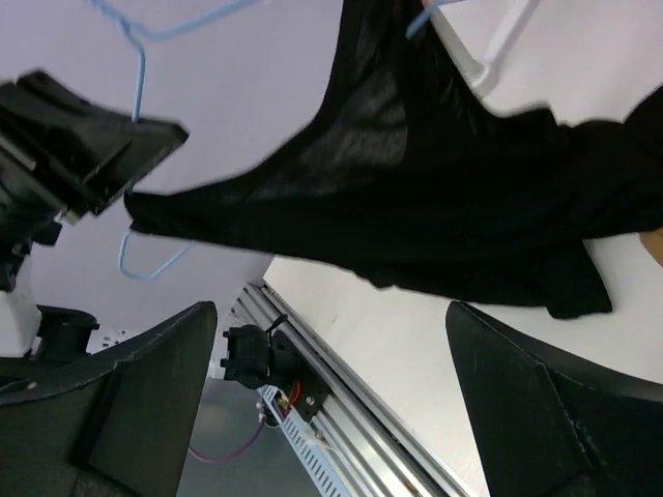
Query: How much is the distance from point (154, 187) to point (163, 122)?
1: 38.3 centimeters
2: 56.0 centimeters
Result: 2
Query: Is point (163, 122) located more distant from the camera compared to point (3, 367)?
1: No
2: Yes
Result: 1
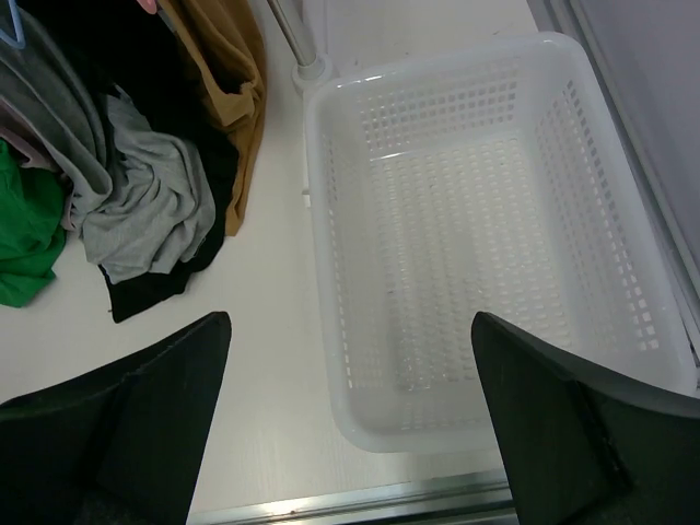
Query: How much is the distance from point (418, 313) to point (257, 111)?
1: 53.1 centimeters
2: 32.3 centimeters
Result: 2
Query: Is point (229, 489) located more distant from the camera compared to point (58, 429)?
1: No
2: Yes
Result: 2
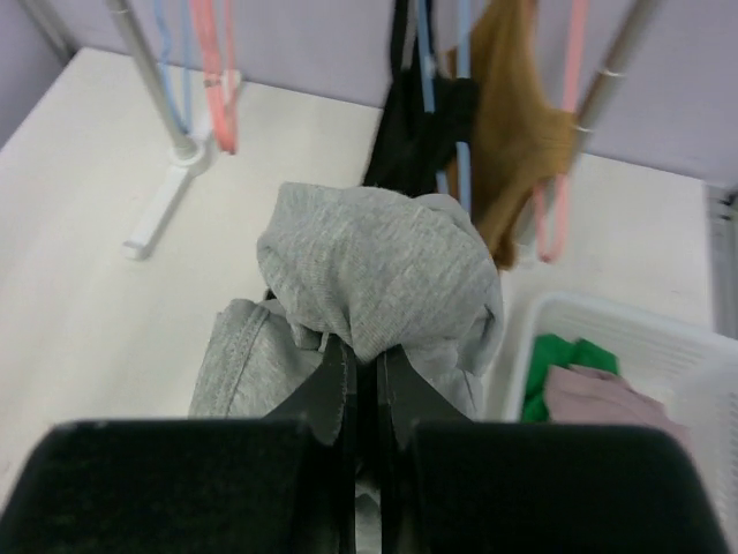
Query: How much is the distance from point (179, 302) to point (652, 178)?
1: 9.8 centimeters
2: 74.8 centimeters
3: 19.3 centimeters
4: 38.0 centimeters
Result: 2
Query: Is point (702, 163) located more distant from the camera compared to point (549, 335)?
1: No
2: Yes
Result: 2
